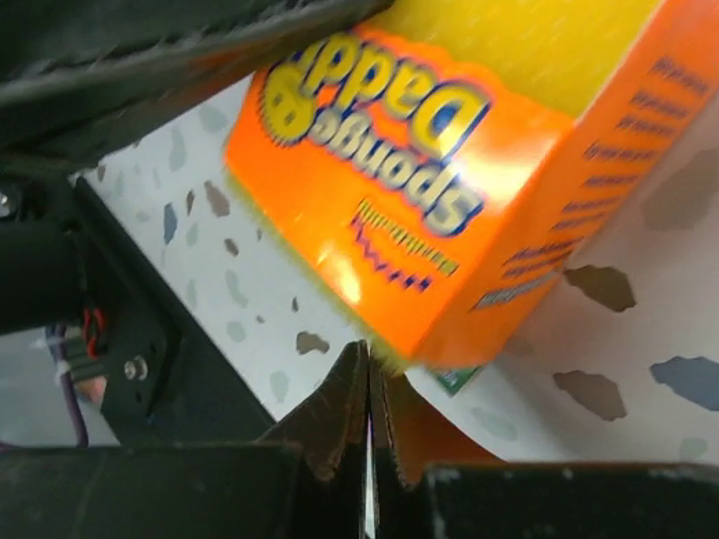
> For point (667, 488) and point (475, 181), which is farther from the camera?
Point (475, 181) is more distant.
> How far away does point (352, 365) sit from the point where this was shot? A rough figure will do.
About 5 inches from the camera.
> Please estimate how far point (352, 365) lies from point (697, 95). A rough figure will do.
It comes to 4 inches.
